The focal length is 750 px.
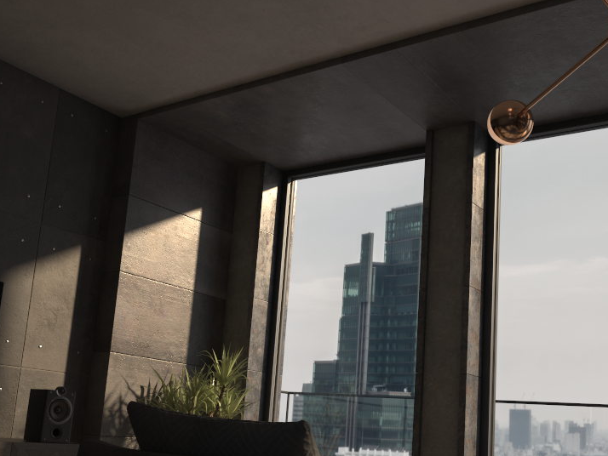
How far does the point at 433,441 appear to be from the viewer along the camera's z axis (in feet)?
16.5

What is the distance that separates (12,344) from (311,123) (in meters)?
2.66

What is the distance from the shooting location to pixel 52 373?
17.0 ft

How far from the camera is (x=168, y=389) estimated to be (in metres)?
5.80

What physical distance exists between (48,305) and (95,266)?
51 centimetres

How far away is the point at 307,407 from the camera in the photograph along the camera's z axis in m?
6.01

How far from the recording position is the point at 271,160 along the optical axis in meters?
6.53

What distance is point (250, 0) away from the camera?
426cm

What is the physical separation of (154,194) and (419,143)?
6.90 ft

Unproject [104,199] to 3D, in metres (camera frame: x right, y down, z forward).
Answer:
(-1.52, -0.22, 5.75)

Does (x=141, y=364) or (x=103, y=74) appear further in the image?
(x=141, y=364)

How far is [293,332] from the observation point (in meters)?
6.29

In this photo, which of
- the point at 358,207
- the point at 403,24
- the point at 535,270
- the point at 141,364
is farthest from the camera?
the point at 358,207

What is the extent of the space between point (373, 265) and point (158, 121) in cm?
202

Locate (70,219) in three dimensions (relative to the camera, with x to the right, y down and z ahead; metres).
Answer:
(-1.70, -0.06, 5.47)

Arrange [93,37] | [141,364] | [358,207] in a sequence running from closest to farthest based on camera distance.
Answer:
[93,37] → [141,364] → [358,207]

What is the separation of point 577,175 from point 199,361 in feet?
10.6

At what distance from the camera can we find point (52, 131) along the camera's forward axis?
5429mm

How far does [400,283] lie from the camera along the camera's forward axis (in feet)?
19.1

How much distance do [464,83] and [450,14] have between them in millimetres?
754

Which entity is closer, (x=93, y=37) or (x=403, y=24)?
(x=403, y=24)

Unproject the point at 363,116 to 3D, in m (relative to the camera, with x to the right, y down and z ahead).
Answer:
(0.43, -0.80, 5.52)

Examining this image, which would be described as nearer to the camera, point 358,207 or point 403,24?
point 403,24
